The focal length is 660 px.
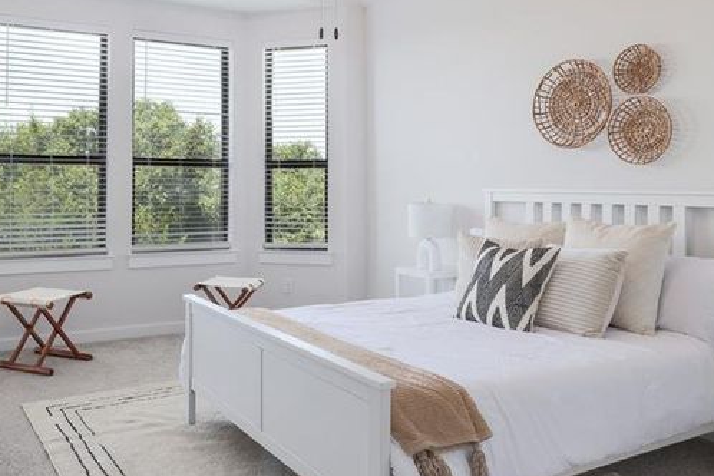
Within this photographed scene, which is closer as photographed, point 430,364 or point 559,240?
point 430,364

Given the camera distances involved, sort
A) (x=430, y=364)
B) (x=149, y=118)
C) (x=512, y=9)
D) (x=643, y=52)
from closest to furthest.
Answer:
1. (x=430, y=364)
2. (x=643, y=52)
3. (x=512, y=9)
4. (x=149, y=118)

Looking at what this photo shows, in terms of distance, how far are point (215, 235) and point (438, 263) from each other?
196cm

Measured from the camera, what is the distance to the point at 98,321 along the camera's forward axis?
16.2 feet

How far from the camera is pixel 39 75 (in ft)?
15.3

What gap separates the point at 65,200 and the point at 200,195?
3.61ft

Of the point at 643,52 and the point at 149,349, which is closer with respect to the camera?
the point at 643,52

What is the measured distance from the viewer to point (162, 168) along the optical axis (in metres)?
5.24

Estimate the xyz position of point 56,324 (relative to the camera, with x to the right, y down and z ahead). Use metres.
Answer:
(-2.00, 0.58, 4.22)

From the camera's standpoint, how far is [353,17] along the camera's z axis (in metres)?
5.44

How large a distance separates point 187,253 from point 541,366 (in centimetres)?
357

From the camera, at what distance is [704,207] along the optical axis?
3.37m

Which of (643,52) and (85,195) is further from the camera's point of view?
(85,195)

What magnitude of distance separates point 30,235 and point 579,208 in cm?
376

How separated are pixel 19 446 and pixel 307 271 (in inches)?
114

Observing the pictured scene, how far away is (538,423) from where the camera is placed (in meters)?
2.32

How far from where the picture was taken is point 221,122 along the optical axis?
18.1 feet

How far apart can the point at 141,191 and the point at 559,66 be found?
10.5 feet

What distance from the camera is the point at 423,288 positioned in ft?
15.9

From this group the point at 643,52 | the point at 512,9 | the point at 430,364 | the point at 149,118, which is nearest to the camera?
the point at 430,364

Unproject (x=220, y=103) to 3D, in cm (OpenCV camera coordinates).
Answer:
(-118, -115, 550)

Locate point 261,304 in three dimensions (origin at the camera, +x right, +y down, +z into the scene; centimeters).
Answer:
(-82, 56, 556)

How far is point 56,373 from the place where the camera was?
4088 millimetres
